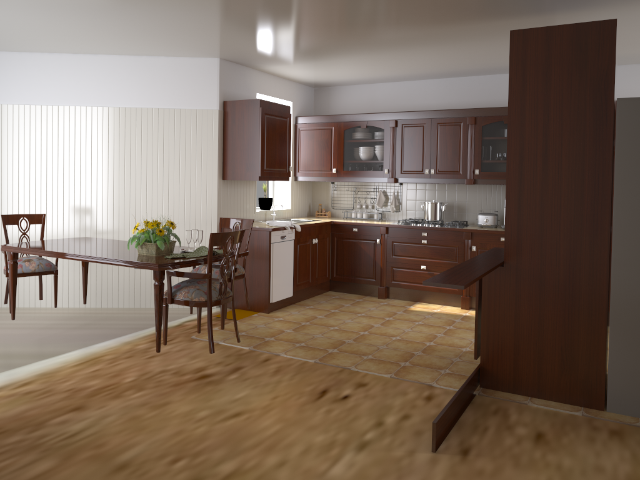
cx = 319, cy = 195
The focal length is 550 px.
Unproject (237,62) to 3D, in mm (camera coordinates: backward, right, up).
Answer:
(-5556, -833, 1344)

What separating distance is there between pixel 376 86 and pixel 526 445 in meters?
4.68

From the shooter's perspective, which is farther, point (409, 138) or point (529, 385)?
point (409, 138)

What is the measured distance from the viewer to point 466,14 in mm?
3843

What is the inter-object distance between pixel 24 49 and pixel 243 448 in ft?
14.3

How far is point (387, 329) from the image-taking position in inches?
187

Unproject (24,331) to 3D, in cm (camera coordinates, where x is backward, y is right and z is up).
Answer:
(-451, -241, -111)

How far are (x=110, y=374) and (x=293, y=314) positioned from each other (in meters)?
1.99

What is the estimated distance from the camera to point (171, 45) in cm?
490

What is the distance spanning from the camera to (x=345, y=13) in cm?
388

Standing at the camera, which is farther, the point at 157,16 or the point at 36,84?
the point at 36,84

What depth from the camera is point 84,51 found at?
521 cm

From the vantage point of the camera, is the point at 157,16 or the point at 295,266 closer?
the point at 157,16

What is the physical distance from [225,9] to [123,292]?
3.01 m

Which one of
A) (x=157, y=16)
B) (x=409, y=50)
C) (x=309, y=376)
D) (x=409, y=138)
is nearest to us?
(x=309, y=376)

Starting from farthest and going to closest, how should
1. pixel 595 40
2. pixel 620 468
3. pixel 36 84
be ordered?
pixel 36 84, pixel 595 40, pixel 620 468

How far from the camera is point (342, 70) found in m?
5.91

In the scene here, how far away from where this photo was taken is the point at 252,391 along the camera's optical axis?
332cm

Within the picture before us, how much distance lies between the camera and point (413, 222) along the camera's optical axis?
6.06 metres

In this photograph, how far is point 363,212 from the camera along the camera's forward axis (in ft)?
21.7

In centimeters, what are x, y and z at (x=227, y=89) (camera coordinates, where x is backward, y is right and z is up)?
(-552, -92, 106)

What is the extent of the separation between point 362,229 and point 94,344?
3.00m

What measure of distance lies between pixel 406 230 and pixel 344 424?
3169 millimetres
